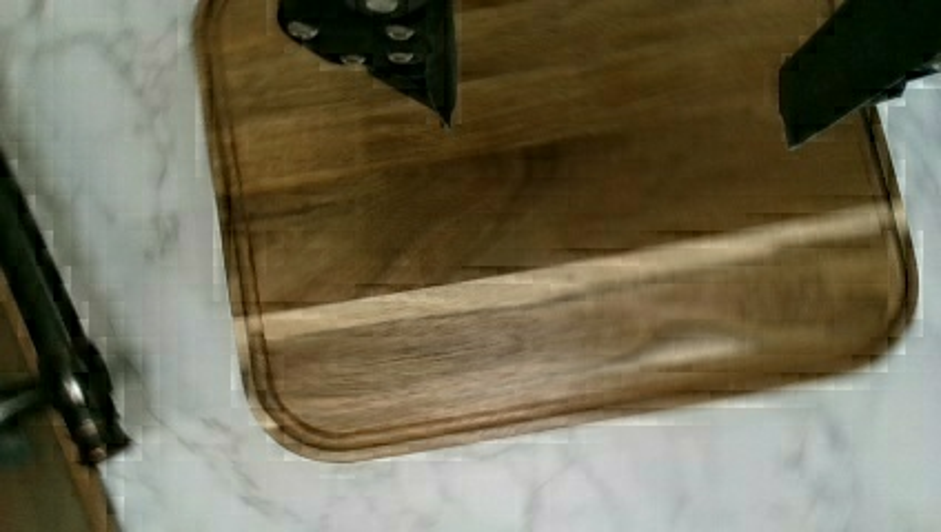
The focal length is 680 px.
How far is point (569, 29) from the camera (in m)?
0.420
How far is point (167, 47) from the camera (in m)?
0.422
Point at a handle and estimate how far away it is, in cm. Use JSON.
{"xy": [52, 333], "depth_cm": 31.6}
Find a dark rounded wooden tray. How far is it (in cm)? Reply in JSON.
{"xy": [555, 300], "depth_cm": 39.2}
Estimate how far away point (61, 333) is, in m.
0.317
